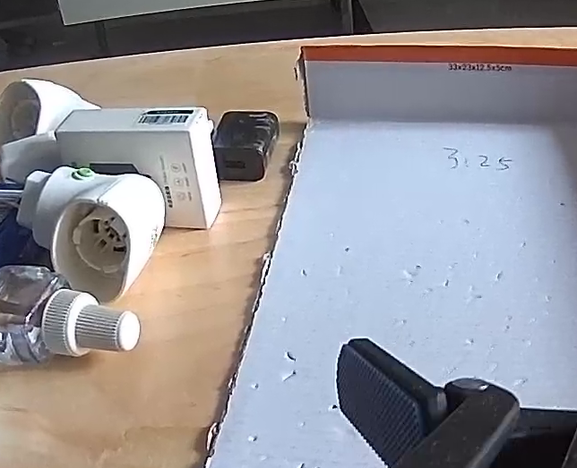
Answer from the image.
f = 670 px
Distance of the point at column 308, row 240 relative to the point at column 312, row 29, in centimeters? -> Approx. 129 cm.
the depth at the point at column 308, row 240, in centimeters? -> Approx. 32 cm.
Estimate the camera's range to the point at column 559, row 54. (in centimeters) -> Approx. 37 cm.
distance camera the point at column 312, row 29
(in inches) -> Approx. 60 in.
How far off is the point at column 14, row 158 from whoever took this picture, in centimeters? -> Approx. 34 cm.
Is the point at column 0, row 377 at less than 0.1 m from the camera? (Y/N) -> N.
